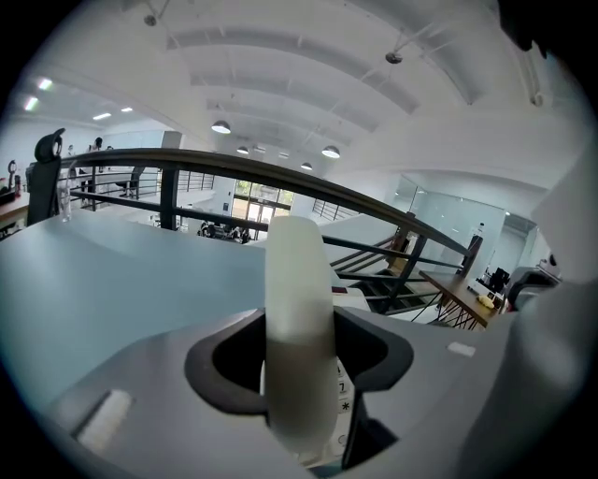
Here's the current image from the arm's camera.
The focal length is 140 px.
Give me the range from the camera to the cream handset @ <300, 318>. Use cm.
9.1
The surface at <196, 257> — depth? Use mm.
313
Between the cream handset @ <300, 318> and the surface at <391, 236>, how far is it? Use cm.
319.1
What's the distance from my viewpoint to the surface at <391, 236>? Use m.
2.621
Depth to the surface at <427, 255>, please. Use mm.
2937
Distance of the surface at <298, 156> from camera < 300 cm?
No
